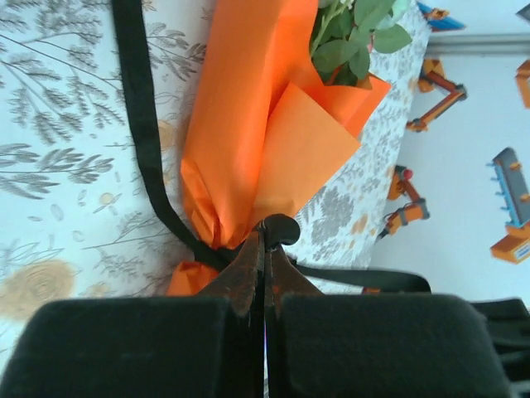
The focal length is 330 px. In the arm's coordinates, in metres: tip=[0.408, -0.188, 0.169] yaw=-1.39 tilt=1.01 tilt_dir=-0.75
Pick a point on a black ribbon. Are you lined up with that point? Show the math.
Black ribbon: pixel (137, 124)
Where the gripper would land if it went straight down: (102, 181)
Gap right in the image ≈ 0.033 m
Gap up in the image ≈ 0.040 m
Image right, in the arm's axes = (cos(yaw), sin(yaw)) = (cos(-1.39), sin(-1.39)) = (0.180, -0.984)
Image up, in the arm's axes = (-sin(yaw), cos(yaw)) = (0.984, 0.180)
Move = gap right * image right + gap up * image up = 0.033 * (0.180, -0.984) + 0.040 * (0.984, 0.180) = (0.045, -0.025) m
New position = tip + move = (0.408, -0.188) + (0.045, -0.025) = (0.453, -0.213) m
Length of the move = sqrt(0.045^2 + (-0.025)^2) = 0.051 m
Lined up (within 0.02 m)? 0.051 >= 0.02, so no
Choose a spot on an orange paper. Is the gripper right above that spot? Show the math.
Orange paper: pixel (241, 124)
Where the gripper would land if it went straight down: (102, 181)
Gap right in the image ≈ 0.076 m
Gap up in the image ≈ 0.040 m
Image right, in the arm's axes = (cos(yaw), sin(yaw)) = (cos(-1.39), sin(-1.39)) = (0.180, -0.984)
Image up, in the arm's axes = (-sin(yaw), cos(yaw)) = (0.984, 0.180)
Move = gap right * image right + gap up * image up = 0.076 * (0.180, -0.984) + 0.040 * (0.984, 0.180) = (0.053, -0.068) m
New position = tip + move = (0.408, -0.188) + (0.053, -0.068) = (0.461, -0.256) m
Length of the move = sqrt(0.053^2 + (-0.068)^2) = 0.086 m
Lined up (within 0.02 m)? 0.086 >= 0.02, so no
